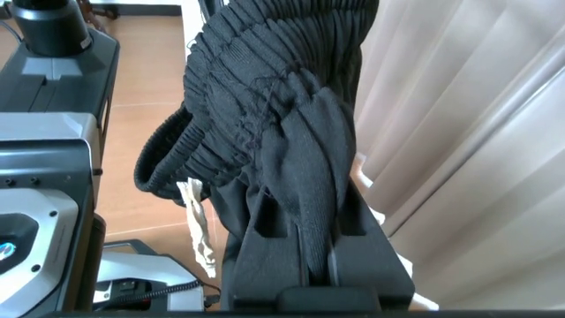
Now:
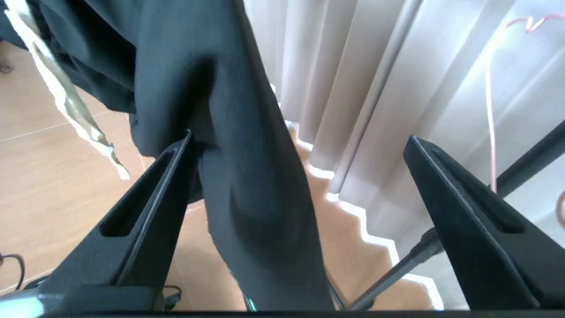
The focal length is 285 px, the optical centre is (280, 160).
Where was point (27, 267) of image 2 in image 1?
hidden
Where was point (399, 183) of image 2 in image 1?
[460, 251]
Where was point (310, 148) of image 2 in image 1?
[368, 185]
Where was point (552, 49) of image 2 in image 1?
out of view
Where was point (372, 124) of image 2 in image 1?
[447, 184]
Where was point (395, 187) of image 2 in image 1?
[455, 254]
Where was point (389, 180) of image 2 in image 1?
[449, 244]
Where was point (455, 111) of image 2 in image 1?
[555, 202]
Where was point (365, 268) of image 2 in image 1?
out of view
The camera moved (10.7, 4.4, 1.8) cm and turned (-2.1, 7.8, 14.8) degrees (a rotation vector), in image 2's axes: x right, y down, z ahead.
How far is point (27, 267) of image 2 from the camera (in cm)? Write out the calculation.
Match in image 1: hidden, so can't triangulate
Estimated depth ≈ 102.3 cm
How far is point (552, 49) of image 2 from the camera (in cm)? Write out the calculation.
Match in image 1: out of view, so can't triangulate
Estimated depth ≈ 54.9 cm
